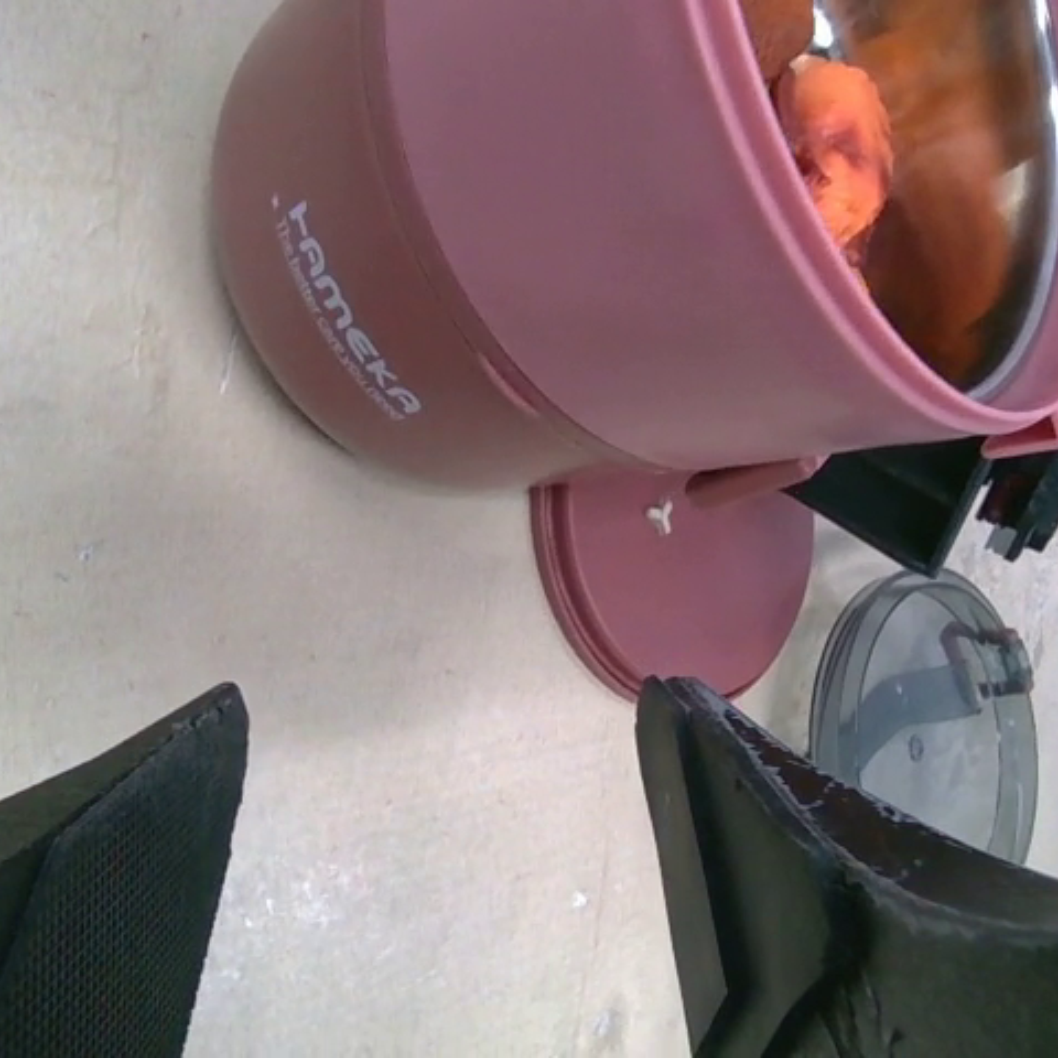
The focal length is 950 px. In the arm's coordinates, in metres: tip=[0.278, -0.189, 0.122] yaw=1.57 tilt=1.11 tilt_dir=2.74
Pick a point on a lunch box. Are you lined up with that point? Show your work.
Lunch box: pixel (554, 265)
Going straight down, the gripper lands at: (195, 672)
Gap right in the image ≈ 0.007 m
Gap up in the image ≈ 0.066 m
Image right, in the arm's axes = (cos(yaw), sin(yaw)) = (cos(1.57), sin(1.57)) = (0.001, 1.000)
Image up, in the arm's axes = (-sin(yaw), cos(yaw)) = (-1.000, 0.001)
Move = gap right * image right + gap up * image up = 0.007 * (0.001, 1.000) + 0.066 * (-1.000, 0.001) = (-0.066, 0.007) m
Goal = tip + move = (0.278, -0.189) + (-0.066, 0.007) = (0.212, -0.182) m
Distance to move = sqrt((-0.066)^2 + 0.007^2) = 0.066 m
Lined up (within 0.02 m)? 0.066 >= 0.02, so no
